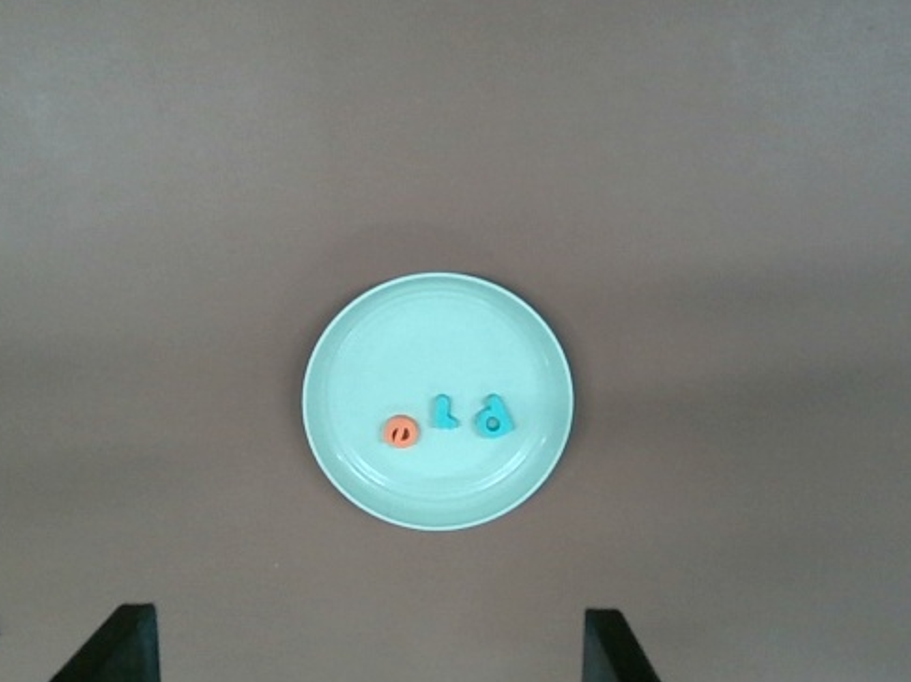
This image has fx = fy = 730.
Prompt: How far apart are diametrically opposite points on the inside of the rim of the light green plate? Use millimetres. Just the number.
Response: 188

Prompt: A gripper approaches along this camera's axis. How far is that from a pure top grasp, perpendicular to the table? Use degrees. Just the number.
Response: 13

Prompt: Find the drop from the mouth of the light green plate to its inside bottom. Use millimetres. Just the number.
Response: 17

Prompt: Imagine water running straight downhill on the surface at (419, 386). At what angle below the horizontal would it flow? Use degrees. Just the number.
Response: 1

